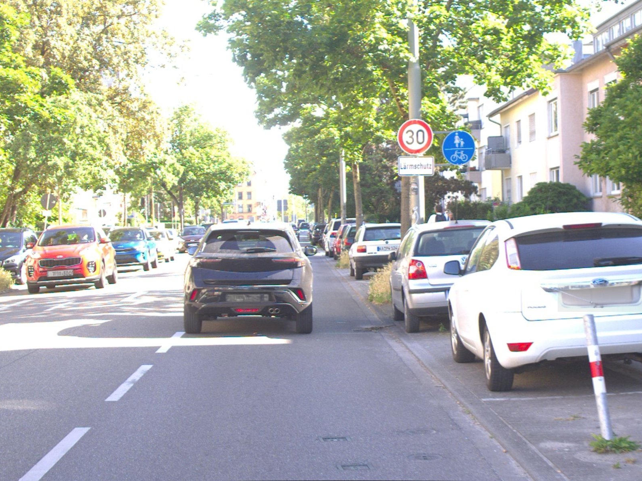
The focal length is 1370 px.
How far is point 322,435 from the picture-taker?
990 centimetres

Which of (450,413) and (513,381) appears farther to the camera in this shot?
(513,381)

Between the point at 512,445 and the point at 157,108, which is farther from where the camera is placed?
the point at 157,108

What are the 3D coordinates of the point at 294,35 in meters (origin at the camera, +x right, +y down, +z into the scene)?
(-0.44, -3.35, 22.58)

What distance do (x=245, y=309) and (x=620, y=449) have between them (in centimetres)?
991

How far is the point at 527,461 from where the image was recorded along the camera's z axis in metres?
8.49

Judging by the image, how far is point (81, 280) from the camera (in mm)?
33616

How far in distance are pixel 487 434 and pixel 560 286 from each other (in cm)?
183

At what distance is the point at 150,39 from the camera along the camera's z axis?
60091 millimetres

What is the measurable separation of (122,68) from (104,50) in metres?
5.44

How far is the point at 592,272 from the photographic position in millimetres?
11038

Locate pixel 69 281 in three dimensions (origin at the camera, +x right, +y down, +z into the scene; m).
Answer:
(-6.12, 1.00, 33.49)

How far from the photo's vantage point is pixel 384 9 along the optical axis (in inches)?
872

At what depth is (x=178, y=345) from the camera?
1699 cm

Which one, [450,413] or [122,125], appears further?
[122,125]

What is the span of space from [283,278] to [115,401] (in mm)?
6436

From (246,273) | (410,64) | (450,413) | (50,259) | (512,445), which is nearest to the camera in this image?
(512,445)

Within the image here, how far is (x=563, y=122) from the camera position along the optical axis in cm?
6404

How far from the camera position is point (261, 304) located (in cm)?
1792

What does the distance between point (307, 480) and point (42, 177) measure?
171ft

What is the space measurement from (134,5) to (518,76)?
41528 millimetres

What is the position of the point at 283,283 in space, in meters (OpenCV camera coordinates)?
(-0.50, 0.56, 18.18)

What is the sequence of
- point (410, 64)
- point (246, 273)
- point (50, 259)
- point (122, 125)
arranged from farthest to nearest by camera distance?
1. point (122, 125)
2. point (50, 259)
3. point (410, 64)
4. point (246, 273)
